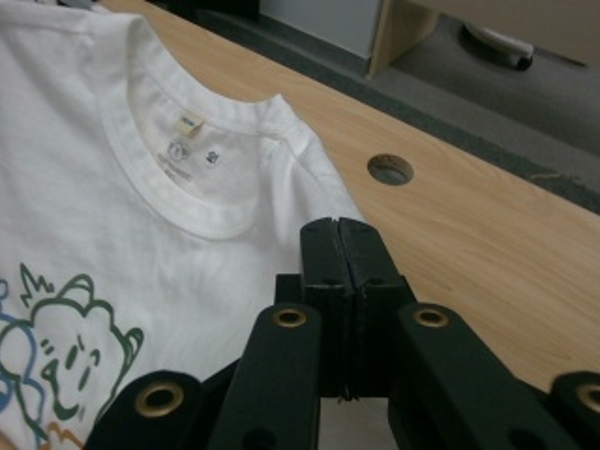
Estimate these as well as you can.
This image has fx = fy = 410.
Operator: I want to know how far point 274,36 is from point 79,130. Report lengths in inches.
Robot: 69.6 in
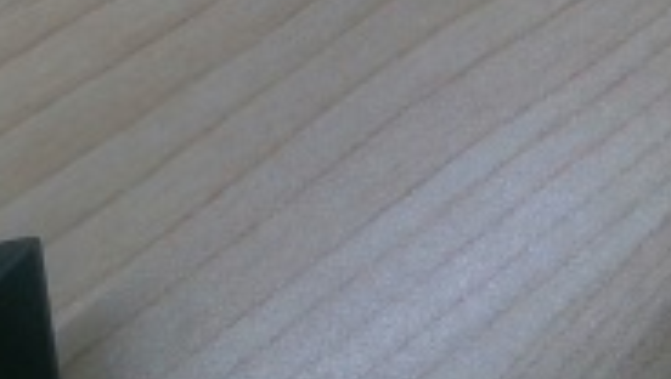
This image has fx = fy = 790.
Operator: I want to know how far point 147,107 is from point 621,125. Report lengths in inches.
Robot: 2.7 in
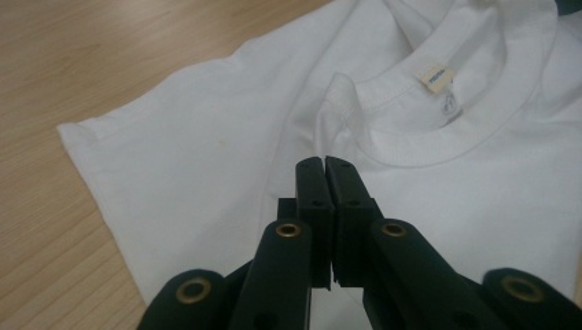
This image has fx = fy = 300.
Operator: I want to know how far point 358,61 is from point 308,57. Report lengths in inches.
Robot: 1.6 in
